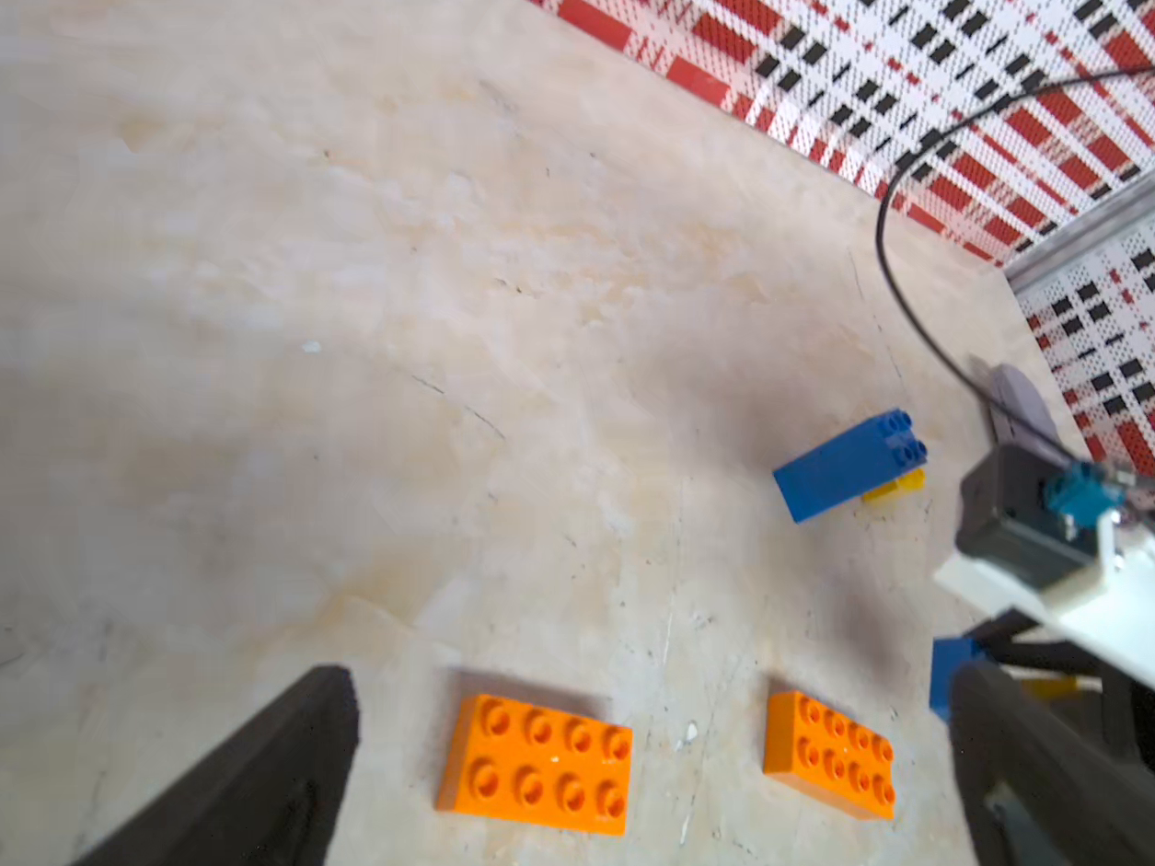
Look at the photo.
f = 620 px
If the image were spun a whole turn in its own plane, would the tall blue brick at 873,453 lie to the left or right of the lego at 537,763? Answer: right
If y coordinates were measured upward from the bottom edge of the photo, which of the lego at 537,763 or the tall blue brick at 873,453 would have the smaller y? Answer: the lego
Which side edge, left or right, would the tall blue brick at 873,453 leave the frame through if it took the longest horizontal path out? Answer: left
